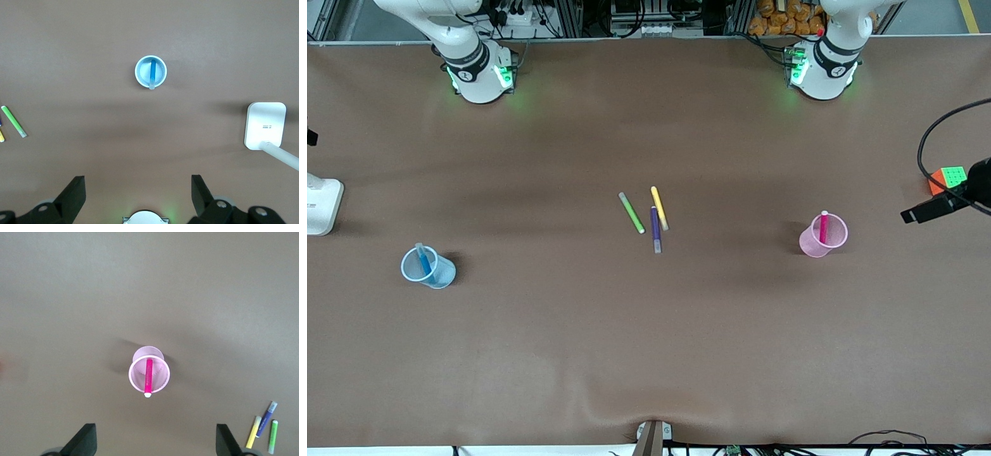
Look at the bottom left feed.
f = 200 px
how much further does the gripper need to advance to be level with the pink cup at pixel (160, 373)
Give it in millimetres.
Around 365 millimetres.

